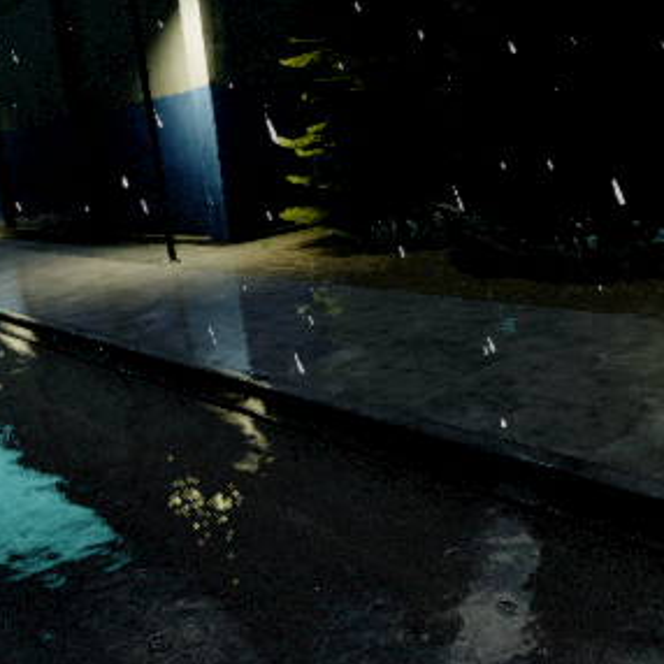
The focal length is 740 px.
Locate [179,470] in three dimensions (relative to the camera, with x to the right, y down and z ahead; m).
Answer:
(-1.80, 1.63, 8.55)

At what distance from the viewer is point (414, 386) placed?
386 inches

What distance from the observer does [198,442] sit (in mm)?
9306

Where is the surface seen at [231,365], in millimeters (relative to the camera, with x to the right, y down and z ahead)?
(-1596, 538, 11447)

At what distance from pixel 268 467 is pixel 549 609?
367 cm

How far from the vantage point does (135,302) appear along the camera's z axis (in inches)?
663

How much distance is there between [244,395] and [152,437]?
5.21ft

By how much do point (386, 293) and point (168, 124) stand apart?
15.3 metres

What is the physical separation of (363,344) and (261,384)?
7.12 ft

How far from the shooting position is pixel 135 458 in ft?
29.5

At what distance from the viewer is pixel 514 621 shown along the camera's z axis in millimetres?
5546

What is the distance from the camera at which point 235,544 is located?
6868mm

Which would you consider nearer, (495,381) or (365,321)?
(495,381)

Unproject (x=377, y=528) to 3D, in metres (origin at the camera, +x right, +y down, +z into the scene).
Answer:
(0.41, 1.85, 6.96)

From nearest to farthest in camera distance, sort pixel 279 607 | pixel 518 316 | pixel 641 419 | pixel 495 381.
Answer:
pixel 279 607, pixel 641 419, pixel 495 381, pixel 518 316

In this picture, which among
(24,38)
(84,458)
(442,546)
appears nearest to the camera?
(442,546)

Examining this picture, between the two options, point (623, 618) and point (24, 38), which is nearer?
point (623, 618)

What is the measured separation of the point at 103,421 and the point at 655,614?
7.42 meters

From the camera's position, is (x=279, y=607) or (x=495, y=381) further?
(x=495, y=381)

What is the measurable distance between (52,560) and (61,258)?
20452mm

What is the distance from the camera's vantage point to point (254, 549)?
6765mm

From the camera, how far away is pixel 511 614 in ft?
18.5

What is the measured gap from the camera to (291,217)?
23.1 metres
